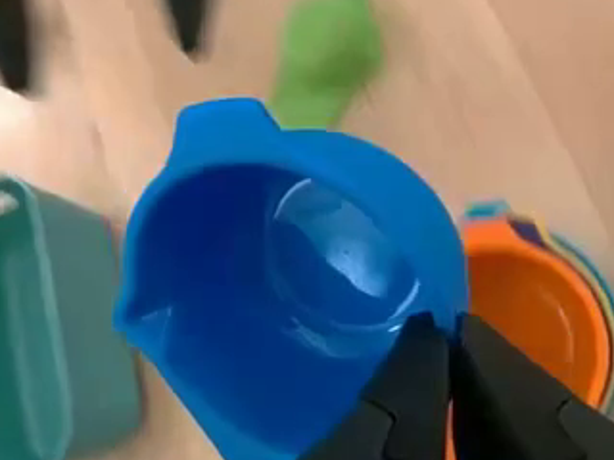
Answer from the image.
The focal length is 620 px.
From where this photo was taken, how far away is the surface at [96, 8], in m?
0.408

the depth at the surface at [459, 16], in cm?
29.4

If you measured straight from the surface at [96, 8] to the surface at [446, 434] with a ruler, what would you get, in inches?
16.0

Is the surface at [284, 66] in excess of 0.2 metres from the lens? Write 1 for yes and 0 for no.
1

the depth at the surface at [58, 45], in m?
0.419

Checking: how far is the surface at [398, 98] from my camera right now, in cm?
30.4

